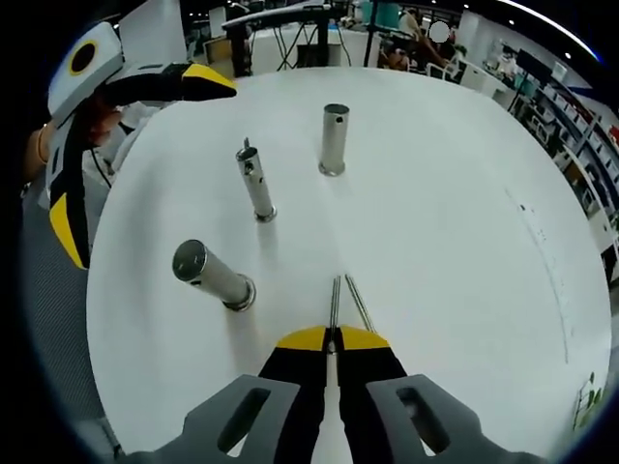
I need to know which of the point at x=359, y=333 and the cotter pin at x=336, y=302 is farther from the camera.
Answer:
cotter pin at x=336, y=302
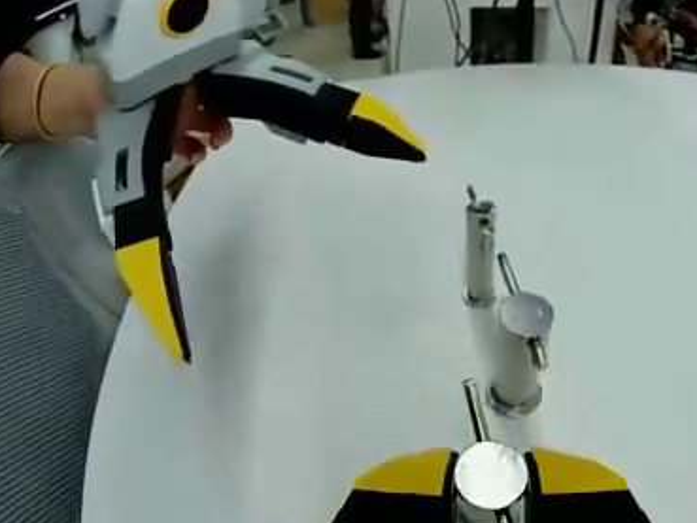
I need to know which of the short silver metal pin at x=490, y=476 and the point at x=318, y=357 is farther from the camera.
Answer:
point at x=318, y=357
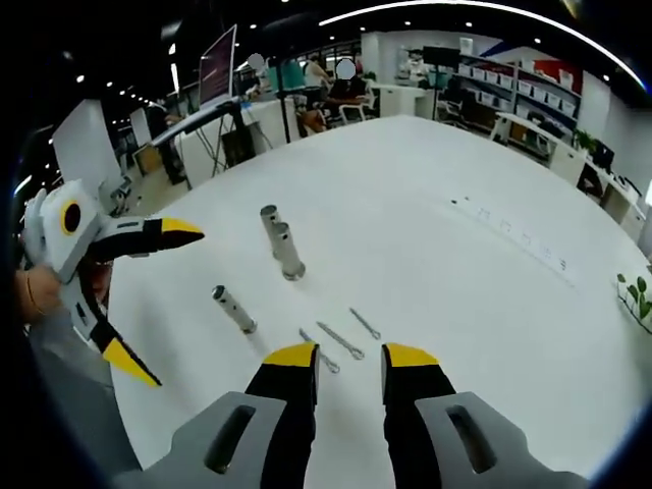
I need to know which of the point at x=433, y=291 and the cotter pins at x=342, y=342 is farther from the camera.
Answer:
point at x=433, y=291
